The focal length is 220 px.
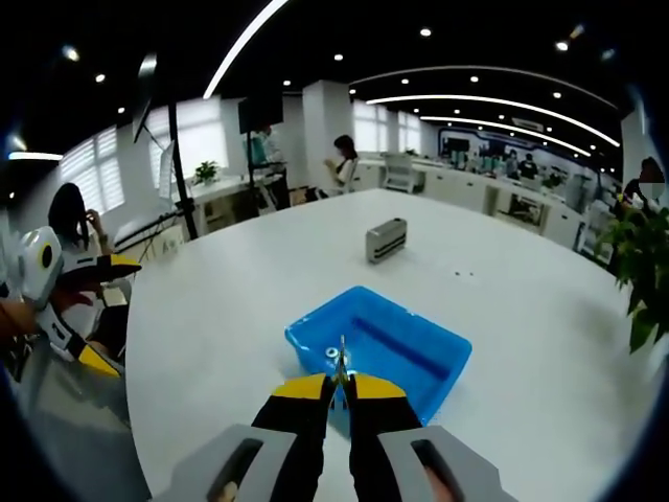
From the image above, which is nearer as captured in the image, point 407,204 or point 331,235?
point 331,235

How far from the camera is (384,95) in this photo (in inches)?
164.81

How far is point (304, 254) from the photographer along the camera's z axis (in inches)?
19.35

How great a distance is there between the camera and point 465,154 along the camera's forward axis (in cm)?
421.1

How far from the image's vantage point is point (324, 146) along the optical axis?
145.64 inches

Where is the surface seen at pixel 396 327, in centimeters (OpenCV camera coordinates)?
(7.3, 7.3, 25.7)

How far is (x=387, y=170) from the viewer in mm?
2837

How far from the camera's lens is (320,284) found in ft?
1.267

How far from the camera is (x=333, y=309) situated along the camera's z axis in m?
0.267

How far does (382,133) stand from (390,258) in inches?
247.87

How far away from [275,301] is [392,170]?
292.6 centimetres

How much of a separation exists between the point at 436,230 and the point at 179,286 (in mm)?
685

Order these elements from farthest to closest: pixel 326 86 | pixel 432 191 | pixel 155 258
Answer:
pixel 326 86
pixel 432 191
pixel 155 258

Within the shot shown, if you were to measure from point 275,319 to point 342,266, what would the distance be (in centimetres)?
18.0

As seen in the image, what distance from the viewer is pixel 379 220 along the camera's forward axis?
680 mm

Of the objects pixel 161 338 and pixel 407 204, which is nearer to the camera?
pixel 161 338

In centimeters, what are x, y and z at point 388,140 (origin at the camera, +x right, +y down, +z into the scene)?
(149.3, -370.1, 555.4)

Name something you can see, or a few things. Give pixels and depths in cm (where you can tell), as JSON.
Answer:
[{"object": "blue container", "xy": [392, 350], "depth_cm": 25.3}, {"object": "washer", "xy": [335, 355]}]
